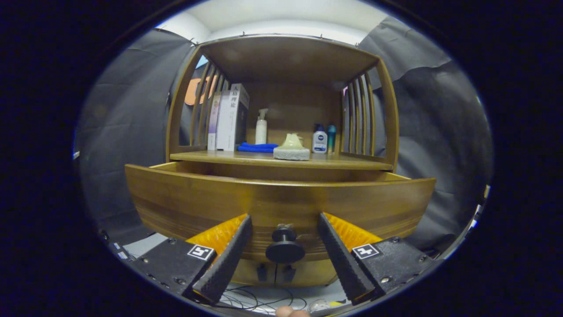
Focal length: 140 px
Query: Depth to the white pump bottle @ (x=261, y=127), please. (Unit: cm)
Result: Maybe 55.4cm.
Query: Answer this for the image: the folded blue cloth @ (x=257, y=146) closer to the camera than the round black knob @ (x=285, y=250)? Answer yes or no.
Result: no
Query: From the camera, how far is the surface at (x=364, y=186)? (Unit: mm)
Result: Roughly 142mm from the viewpoint.
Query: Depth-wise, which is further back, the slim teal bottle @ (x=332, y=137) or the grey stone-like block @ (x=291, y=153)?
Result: The slim teal bottle is the farther one.
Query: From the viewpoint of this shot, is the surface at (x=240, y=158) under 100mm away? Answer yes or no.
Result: no
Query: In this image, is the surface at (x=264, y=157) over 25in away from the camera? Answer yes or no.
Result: no
